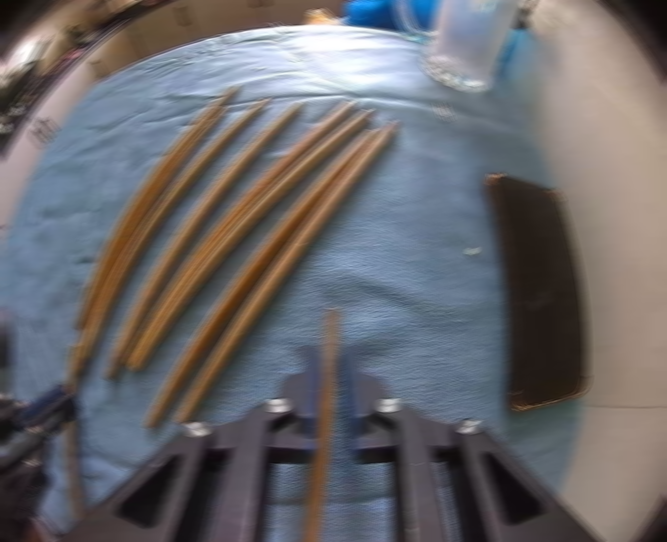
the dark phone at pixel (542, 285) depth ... 13.2 cm.
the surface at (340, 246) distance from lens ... 14.5 cm.
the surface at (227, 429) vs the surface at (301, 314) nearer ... The surface at (227, 429).
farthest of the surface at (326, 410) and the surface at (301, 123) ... The surface at (301, 123).
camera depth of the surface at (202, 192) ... 15.5 cm.
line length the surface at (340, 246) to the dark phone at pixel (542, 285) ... 13.5 cm.
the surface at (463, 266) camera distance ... 14.4 cm.
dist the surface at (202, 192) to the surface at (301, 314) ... 10.5 cm.
